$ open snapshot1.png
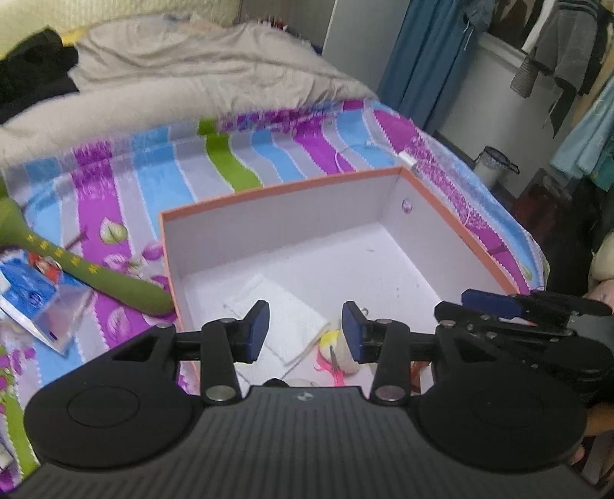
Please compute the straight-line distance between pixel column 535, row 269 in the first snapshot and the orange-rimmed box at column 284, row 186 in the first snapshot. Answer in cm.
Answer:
About 54.2 cm, straight-line.
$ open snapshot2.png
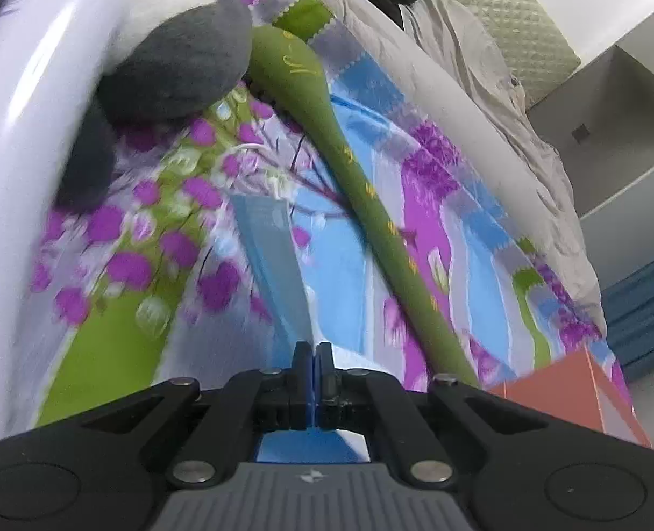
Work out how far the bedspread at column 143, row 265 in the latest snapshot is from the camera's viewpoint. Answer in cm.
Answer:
The depth is 19.5 cm.
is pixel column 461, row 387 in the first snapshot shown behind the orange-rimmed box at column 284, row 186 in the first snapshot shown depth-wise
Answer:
nope
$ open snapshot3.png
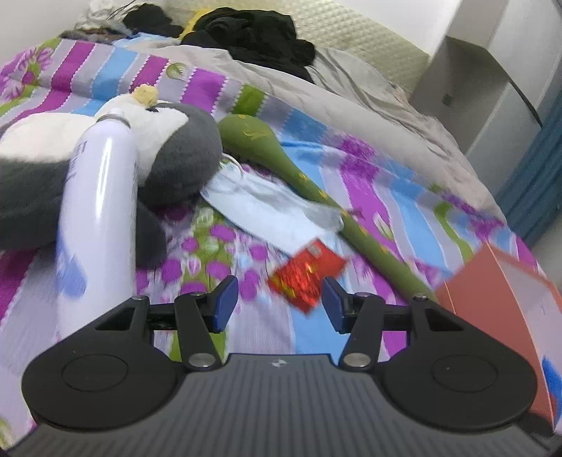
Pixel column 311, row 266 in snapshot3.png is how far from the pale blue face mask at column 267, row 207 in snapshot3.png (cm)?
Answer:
Approximately 9.7 cm.
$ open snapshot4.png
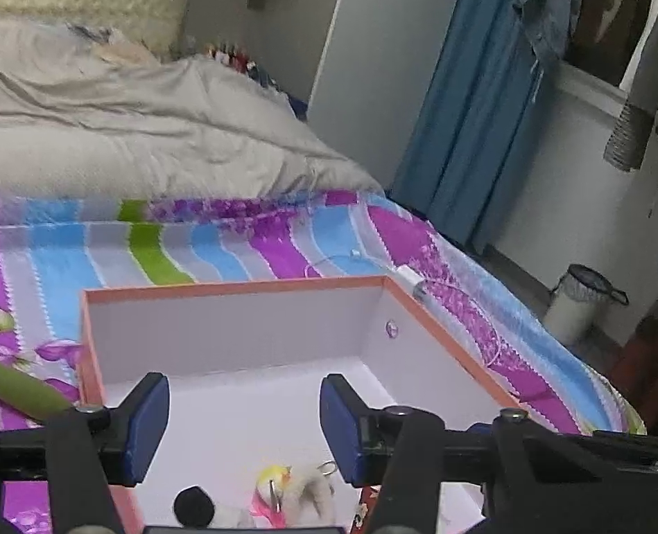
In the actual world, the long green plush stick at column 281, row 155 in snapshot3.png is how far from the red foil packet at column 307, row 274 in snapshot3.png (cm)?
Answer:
Just about 19.5 cm.
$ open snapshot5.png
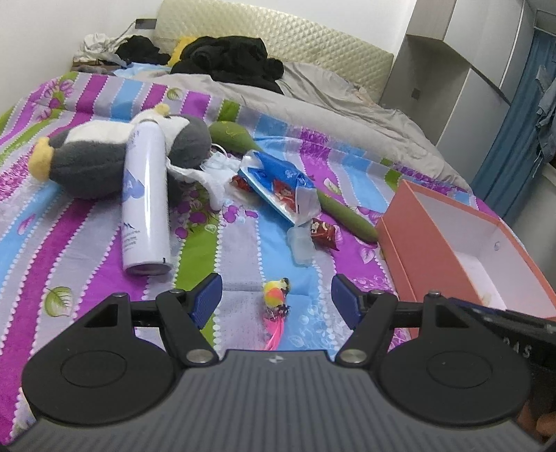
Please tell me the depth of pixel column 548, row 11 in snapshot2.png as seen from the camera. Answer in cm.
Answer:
About 136.0 cm from the camera.
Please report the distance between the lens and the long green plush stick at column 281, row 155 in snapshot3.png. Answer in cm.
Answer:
The long green plush stick at column 281, row 155 in snapshot3.png sits about 38.1 cm away.
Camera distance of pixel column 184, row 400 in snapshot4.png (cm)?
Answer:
47.8 cm from the camera.
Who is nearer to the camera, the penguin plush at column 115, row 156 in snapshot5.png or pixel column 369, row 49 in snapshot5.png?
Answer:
The penguin plush at column 115, row 156 in snapshot5.png is closest.
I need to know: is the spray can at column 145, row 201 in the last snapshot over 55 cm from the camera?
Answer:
nope
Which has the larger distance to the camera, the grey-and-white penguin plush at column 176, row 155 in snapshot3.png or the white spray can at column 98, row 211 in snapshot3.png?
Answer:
The grey-and-white penguin plush sits farther back.
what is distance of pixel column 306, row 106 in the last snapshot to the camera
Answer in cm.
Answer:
Estimated at 69.9 cm.
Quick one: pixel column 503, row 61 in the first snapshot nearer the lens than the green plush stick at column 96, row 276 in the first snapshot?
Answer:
nope
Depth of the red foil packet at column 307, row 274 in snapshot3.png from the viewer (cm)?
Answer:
It's roughly 26.0 cm from the lens.
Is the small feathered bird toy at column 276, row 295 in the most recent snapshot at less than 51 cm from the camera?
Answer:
yep
